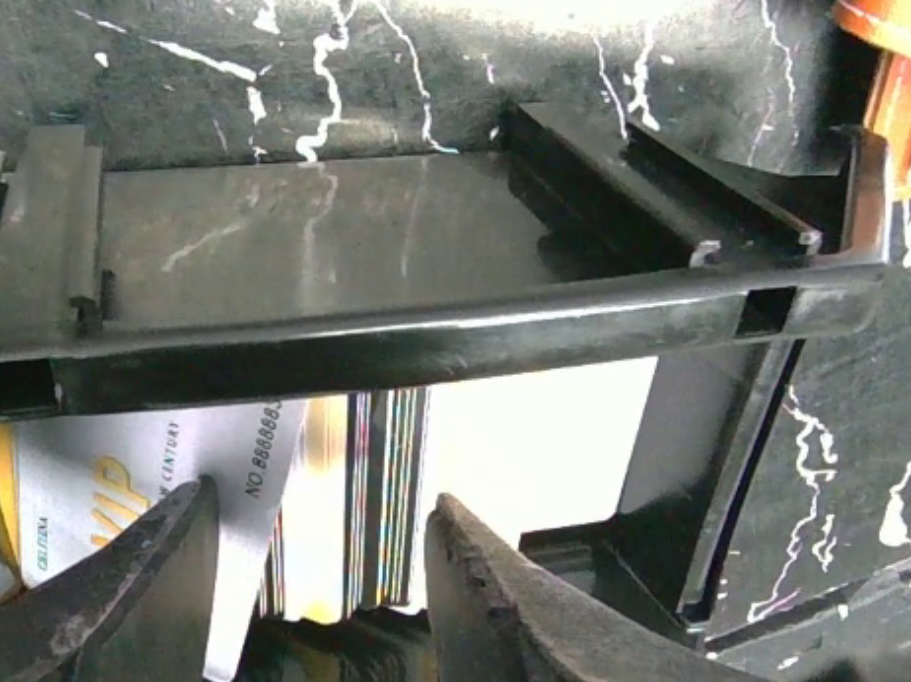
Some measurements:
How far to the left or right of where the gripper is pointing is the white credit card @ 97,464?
left by 37mm

